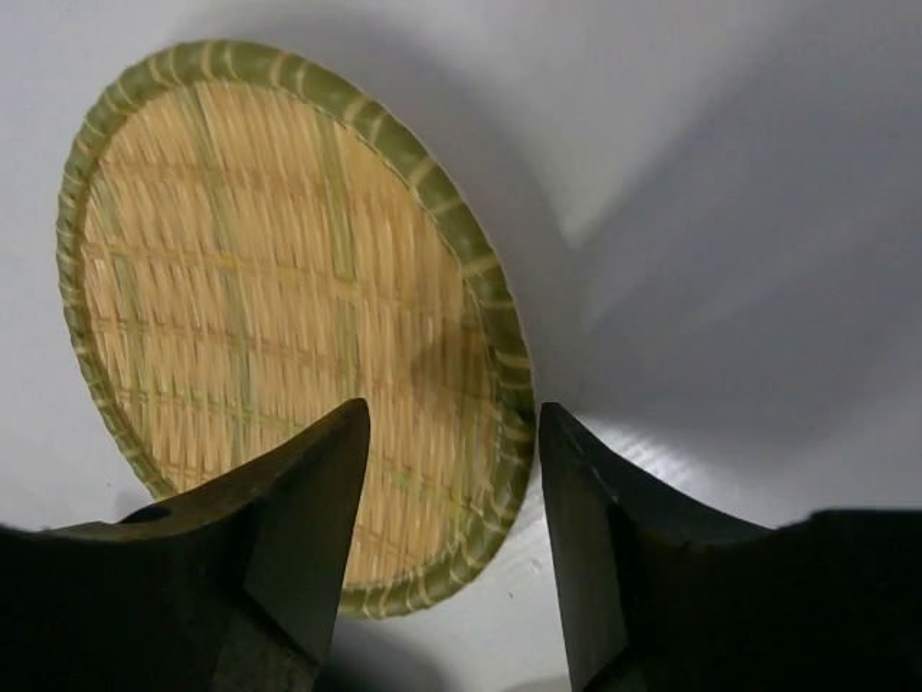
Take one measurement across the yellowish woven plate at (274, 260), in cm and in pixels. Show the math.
Real size ≈ 16.9 cm
Edges: (147, 60), (441, 599)
Size in pixels = √((441 - 147)² + (599 - 60)²) = 614 px
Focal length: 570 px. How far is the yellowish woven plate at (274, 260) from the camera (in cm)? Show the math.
Depth = focal length × real size / size in pixels = 570 × 16.9 / 614 = 15.7 cm
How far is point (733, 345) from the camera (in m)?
0.121
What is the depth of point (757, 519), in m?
0.133
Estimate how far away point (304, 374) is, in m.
0.172
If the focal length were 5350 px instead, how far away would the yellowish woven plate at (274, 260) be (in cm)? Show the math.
Depth = focal length × real size / size in pixels = 5350 × 16.9 / 614 = 147.3 cm
